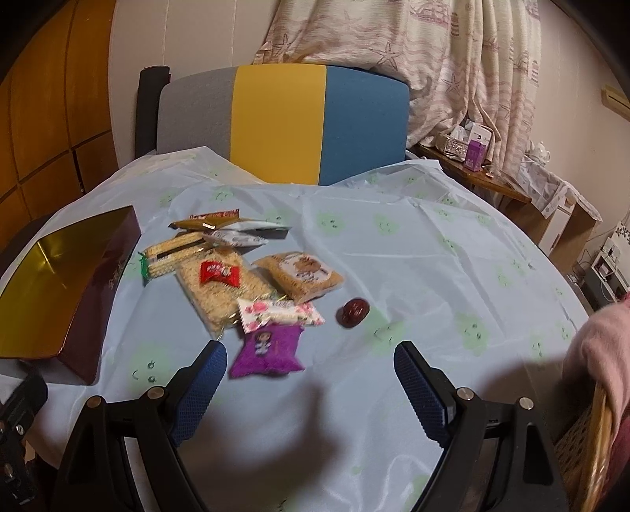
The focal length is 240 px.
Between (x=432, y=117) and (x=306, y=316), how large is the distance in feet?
4.245

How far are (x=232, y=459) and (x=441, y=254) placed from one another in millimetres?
356

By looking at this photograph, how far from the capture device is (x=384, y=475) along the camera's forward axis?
0.117m

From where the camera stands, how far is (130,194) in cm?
42.4

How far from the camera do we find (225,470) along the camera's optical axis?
0.113 metres

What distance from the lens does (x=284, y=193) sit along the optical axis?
415 millimetres

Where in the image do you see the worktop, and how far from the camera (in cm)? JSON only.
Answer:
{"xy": [453, 268], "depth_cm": 30.1}

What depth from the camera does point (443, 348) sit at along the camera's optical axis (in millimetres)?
201

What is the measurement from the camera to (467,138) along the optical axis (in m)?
0.875

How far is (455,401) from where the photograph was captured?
0.063m

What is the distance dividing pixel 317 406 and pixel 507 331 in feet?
0.795

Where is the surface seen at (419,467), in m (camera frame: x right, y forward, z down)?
(0.079, 0.119, 0.138)

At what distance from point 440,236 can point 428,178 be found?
464 mm

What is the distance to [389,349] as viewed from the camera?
0.649 feet

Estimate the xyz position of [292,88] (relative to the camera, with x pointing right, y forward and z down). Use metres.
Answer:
(-0.066, 0.744, -0.734)

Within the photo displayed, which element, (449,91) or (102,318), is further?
(449,91)

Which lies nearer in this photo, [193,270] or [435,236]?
[193,270]

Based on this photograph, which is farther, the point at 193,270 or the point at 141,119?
the point at 141,119
